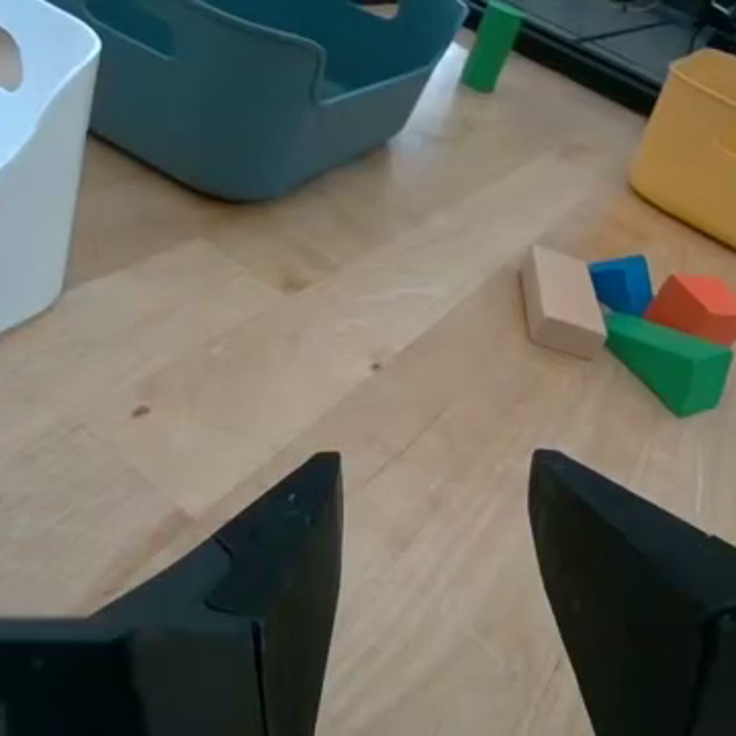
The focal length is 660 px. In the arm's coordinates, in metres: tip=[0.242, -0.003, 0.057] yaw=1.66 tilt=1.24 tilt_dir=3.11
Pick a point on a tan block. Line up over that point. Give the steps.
Tan block: at (565, 319)
Going straight down, the gripper lands at: (316, 667)
Gap right in the image ≈ 0.091 m
Gap up in the image ≈ 0.152 m
Image right, in the arm's axes = (cos(yaw), sin(yaw)) = (cos(1.66), sin(1.66)) = (-0.089, 0.996)
Image up, in the arm's axes = (-sin(yaw), cos(yaw)) = (-0.996, -0.089)
Move = gap right * image right + gap up * image up = 0.091 * (-0.089, 0.996) + 0.152 * (-0.996, -0.089) = (-0.159, 0.077) m
Target = tip + move = (0.242, -0.003) + (-0.159, 0.077) = (0.083, 0.074) m
Distance to move = sqrt((-0.159)^2 + 0.077^2) = 0.177 m
Already lined up (within 0.02 m)? 0.177 >= 0.02, so no
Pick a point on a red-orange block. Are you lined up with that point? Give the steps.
Red-orange block: at (698, 305)
Going straight down, the gripper lands at: (316, 667)
Gap right in the image ≈ 0.154 m
Gap up in the image ≈ 0.170 m
Image right, in the arm's axes = (cos(yaw), sin(yaw)) = (cos(1.66), sin(1.66)) = (-0.089, 0.996)
Image up, in the arm's axes = (-sin(yaw), cos(yaw)) = (-0.996, -0.089)
Move = gap right * image right + gap up * image up = 0.154 * (-0.089, 0.996) + 0.170 * (-0.996, -0.089) = (-0.183, 0.138) m
Target = tip + move = (0.242, -0.003) + (-0.183, 0.138) = (0.059, 0.135) m
Distance to move = sqrt((-0.183)^2 + 0.138^2) = 0.229 m
Lined up (within 0.02 m)? 0.229 >= 0.02, so no
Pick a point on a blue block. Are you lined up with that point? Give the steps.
Blue block: at (620, 277)
Going straight down, the gripper lands at: (316, 667)
Gap right in the image ≈ 0.131 m
Gap up in the image ≈ 0.201 m
Image right, in the arm's axes = (cos(yaw), sin(yaw)) = (cos(1.66), sin(1.66)) = (-0.089, 0.996)
Image up, in the arm's axes = (-sin(yaw), cos(yaw)) = (-0.996, -0.089)
Move = gap right * image right + gap up * image up = 0.131 * (-0.089, 0.996) + 0.201 * (-0.996, -0.089) = (-0.212, 0.113) m
Target = tip + move = (0.242, -0.003) + (-0.212, 0.113) = (0.030, 0.110) m
Distance to move = sqrt((-0.212)^2 + 0.113^2) = 0.240 m
Lined up (within 0.02 m)? 0.240 >= 0.02, so no
